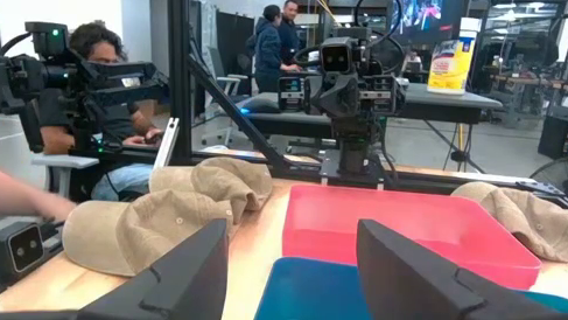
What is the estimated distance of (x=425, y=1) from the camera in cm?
116.0

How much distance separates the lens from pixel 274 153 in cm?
79.7

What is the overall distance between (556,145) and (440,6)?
3.128 m

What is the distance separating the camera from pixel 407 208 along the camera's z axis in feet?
1.807

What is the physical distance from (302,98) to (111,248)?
14.70 inches

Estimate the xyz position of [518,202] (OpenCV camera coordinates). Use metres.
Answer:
(0.354, 0.065, 0.589)

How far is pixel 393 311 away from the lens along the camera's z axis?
0.277ft

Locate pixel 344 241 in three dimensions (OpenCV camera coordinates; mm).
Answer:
(63, 86, 403)

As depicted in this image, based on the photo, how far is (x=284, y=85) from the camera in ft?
2.115

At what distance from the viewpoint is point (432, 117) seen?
1054 millimetres

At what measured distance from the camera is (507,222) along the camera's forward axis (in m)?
0.530

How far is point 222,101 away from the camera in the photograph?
0.779 metres

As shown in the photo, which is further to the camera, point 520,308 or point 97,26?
point 97,26

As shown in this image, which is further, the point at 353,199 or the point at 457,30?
the point at 457,30

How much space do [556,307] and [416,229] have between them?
23.7 centimetres

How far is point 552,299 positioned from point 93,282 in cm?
44.9

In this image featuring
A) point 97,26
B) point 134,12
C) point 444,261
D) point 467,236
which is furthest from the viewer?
point 134,12

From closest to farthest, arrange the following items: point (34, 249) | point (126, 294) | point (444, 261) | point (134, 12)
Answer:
point (126, 294) < point (444, 261) < point (34, 249) < point (134, 12)

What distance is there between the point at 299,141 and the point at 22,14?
381.6cm

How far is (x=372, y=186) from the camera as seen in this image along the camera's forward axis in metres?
0.744

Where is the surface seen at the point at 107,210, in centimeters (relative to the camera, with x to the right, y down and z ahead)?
(-23.6, 6.8, 49.0)

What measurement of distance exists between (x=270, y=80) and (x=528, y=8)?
9.956 feet

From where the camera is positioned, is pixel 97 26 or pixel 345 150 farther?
pixel 97 26
